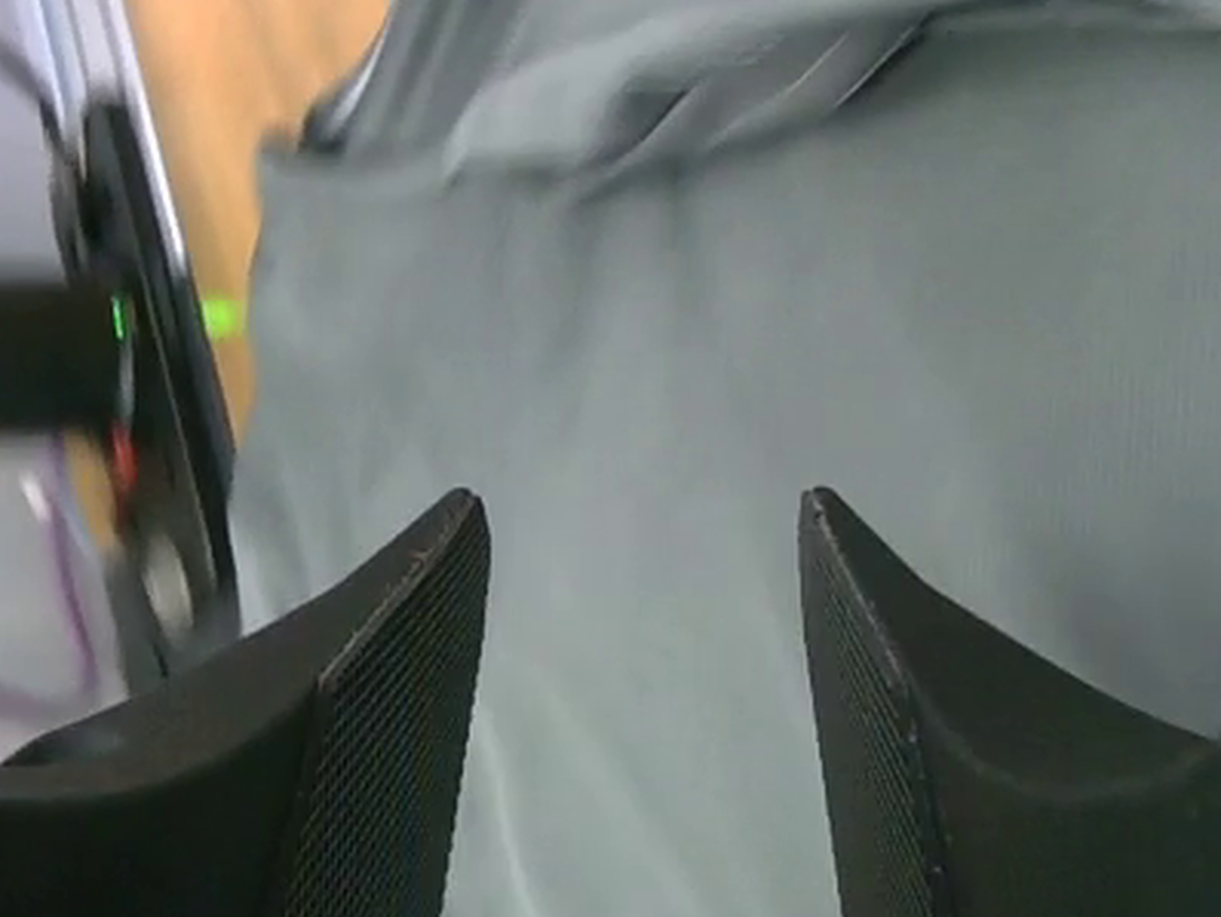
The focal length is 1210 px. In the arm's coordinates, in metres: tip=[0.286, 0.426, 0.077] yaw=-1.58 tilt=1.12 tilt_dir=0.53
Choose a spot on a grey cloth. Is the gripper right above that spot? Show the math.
Grey cloth: pixel (1029, 81)
Going straight down, the gripper lands at: (929, 480)
Gap right in the image ≈ 0.019 m
Gap up in the image ≈ 0.060 m
Image right, in the arm's axes = (cos(yaw), sin(yaw)) = (cos(-1.58), sin(-1.58)) = (-0.009, -1.000)
Image up, in the arm's axes = (-sin(yaw), cos(yaw)) = (1.000, -0.009)
Move = gap right * image right + gap up * image up = 0.019 * (-0.009, -1.000) + 0.060 * (1.000, -0.009) = (0.060, -0.020) m
New position = tip + move = (0.286, 0.426) + (0.060, -0.020) = (0.346, 0.406) m
Distance to move = sqrt(0.060^2 + (-0.020)^2) = 0.063 m
Lined up (within 0.02 m)? 0.063 >= 0.02, so no
